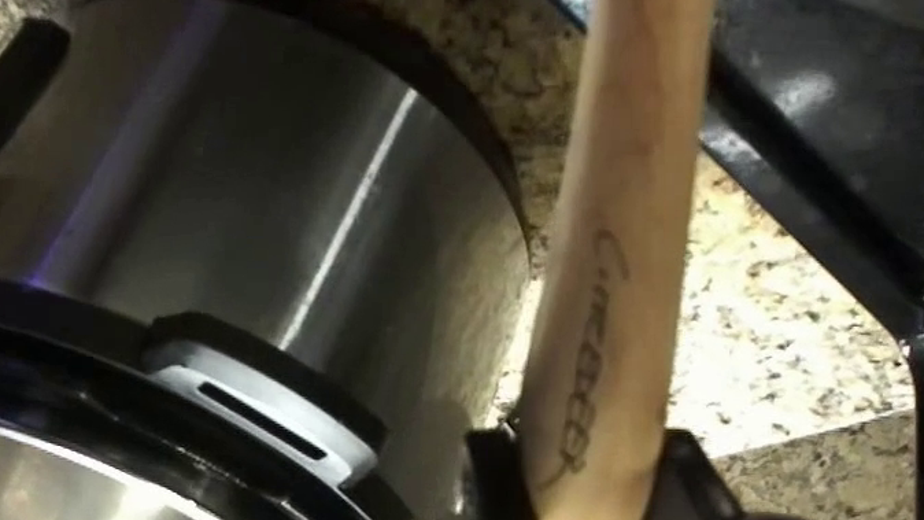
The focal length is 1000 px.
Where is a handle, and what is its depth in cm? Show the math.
Location: (592, 405)
Edge pixels: (551, 244), (683, 261)
Apparent size = √((683 − 551)² + (261 − 244)²) = 133 px
Actual size ≈ 2.0 cm
Distance from the camera = focal length × actual size / apparent size = 1000 × 2.0 / 133 = 15.0 cm
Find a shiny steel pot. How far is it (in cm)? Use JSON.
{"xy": [189, 222], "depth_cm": 31.4}
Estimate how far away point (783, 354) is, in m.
0.484
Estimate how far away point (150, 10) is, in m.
0.358
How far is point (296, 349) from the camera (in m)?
0.314
